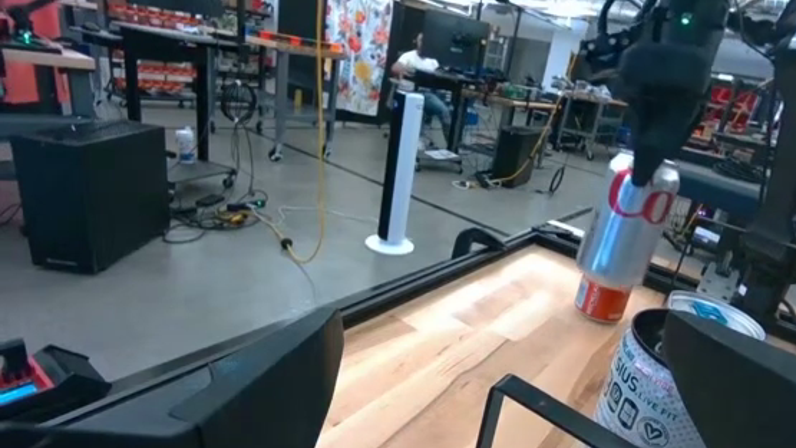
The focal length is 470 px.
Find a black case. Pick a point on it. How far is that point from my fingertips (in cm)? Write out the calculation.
Where the fingertips would meet: at (506, 329), depth: about 11.0 cm
Black case: at (91, 165), depth: about 176.4 cm
Ahead = object depth - fingertip depth = 176.4 - 11.0 = 165.4 cm
Right of the fingertips: about -143.9 cm
Down from the fingertips: about -33.6 cm
Straight-line distance = sqrt(ahead^2 + right^2 + down^2) = sqrt(165.4^2 + (-143.9)^2 + (-33.6)^2) = 221.8 cm
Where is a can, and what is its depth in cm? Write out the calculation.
Position in the image: (600, 300)
Edge pixels: (577, 295), (626, 306)
Size in the image = sqrt((626 - 577)^2 + (306 - 295)^2) = 50 px
Actual size: about 6.5 cm
Distance = focal length * actual size / size in the image = 470 * 6.5 / 50 = 61.1 cm
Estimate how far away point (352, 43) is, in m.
4.46
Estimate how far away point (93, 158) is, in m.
1.77
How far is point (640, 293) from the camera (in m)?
0.74
